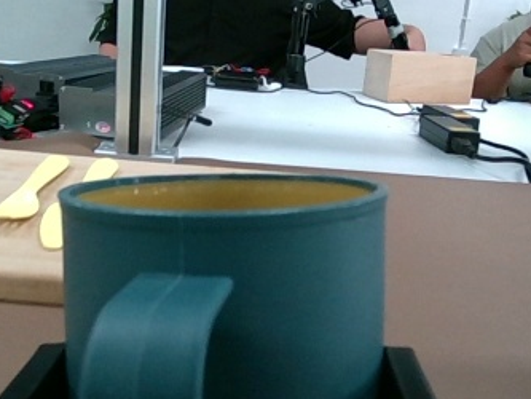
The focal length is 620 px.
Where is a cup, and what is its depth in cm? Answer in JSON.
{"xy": [225, 292], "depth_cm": 10.5}
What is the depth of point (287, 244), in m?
0.11
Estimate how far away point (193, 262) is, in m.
0.11
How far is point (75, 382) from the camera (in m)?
0.13
